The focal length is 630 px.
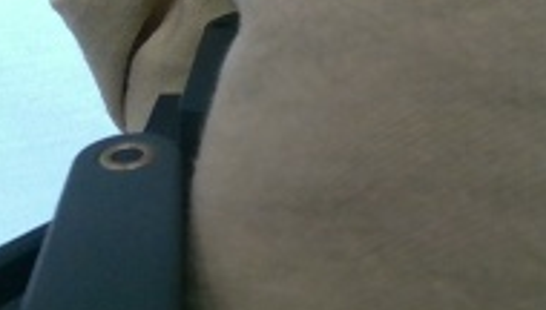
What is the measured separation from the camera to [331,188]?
0.208 ft

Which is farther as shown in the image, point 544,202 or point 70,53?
point 70,53

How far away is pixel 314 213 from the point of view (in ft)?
0.21

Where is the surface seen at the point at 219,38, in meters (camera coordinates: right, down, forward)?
(-0.009, -0.020, 0.106)

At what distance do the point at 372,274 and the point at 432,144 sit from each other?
0.01 m

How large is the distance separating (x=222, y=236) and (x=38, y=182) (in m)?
0.12

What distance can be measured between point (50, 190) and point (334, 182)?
13.1 centimetres

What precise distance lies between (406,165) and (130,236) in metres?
0.03

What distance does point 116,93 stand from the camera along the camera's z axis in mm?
132

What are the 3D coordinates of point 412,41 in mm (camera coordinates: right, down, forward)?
(14, -11, 61)

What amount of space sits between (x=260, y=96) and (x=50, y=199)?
12.2 centimetres

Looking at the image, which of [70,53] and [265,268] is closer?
[265,268]

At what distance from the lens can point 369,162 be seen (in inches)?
2.43

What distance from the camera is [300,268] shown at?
0.07m

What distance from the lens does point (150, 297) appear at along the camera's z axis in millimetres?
62

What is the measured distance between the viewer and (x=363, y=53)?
0.207 ft

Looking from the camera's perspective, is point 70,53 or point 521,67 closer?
point 521,67

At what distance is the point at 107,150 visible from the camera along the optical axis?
0.09 m

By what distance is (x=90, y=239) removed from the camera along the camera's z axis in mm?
69

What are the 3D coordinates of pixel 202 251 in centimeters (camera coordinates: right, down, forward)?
(-0.8, 1.1, 7.2)
